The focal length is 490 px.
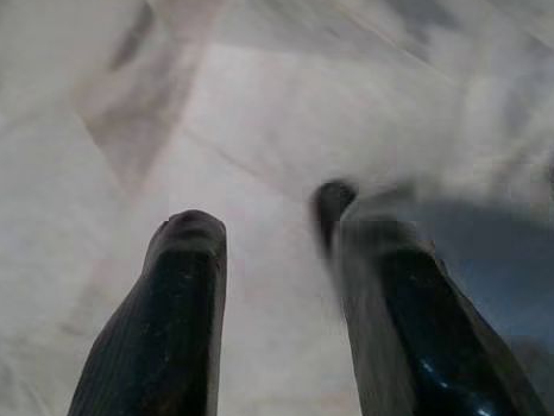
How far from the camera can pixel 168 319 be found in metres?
0.061

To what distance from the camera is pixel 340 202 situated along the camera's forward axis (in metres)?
0.605

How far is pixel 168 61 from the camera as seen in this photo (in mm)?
617

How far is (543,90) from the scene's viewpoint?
1.948 feet

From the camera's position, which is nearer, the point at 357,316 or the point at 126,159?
the point at 357,316

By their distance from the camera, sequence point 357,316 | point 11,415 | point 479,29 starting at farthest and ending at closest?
point 11,415
point 479,29
point 357,316

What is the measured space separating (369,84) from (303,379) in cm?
39.0

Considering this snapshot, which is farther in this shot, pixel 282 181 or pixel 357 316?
pixel 282 181

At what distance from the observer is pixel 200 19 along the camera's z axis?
1.996ft

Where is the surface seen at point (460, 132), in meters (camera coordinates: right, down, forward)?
(0.225, -0.093, 0.604)

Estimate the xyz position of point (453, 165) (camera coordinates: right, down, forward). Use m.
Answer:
(0.218, -0.053, 0.608)

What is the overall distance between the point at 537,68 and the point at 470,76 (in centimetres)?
7.9

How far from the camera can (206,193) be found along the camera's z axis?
0.632 m

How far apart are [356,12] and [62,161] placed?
1.416 feet

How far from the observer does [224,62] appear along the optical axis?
61.2cm

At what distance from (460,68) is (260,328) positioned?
41.4 centimetres

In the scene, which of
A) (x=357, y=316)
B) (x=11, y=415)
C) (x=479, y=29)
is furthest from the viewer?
(x=11, y=415)

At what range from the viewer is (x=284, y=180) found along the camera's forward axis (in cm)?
62.3

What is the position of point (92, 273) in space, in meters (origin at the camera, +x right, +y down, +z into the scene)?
(-0.255, 0.091, 0.650)

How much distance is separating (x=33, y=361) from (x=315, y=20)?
60.6 centimetres

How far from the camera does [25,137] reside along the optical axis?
0.642 meters

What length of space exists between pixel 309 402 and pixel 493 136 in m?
0.412
